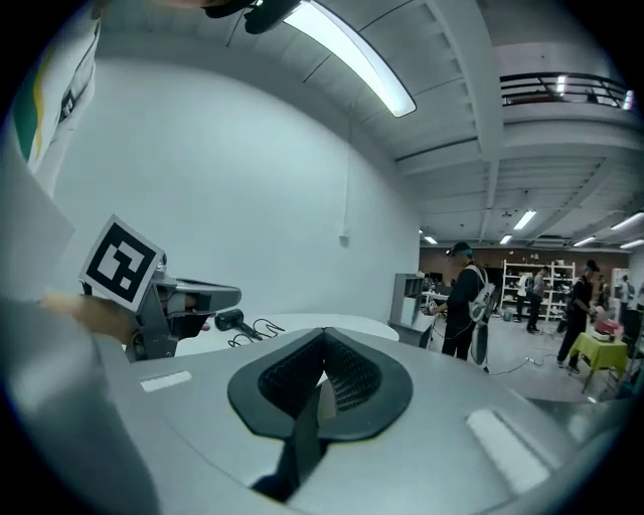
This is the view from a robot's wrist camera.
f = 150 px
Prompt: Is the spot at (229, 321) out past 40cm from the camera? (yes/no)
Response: Yes.

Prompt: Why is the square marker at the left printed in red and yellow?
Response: It isn't; it's black and white.

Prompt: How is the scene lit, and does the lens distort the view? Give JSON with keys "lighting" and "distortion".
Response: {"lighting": "bright ceiling lights", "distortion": "strong fisheye curvature"}

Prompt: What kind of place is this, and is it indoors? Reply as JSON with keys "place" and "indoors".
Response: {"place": "large open workshop or lab-like room", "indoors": true}

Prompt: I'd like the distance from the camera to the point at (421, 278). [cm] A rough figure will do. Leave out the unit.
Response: 217

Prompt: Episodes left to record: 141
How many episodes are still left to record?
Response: 141 episodes

